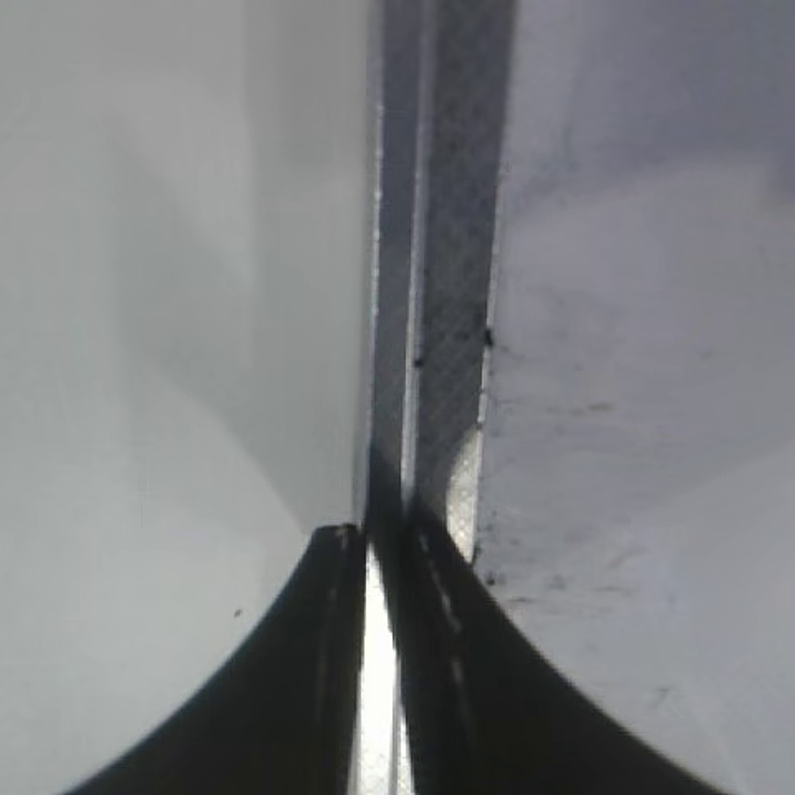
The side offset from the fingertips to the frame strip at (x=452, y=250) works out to 0.8 cm right.
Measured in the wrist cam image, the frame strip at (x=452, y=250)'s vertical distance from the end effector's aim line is 5.3 cm up.
